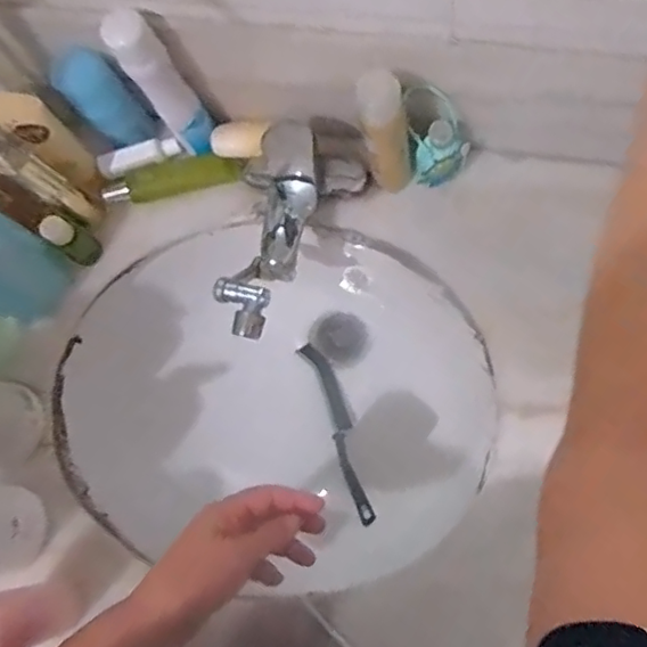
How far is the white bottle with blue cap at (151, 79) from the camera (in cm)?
55.1
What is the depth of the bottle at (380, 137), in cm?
55.6
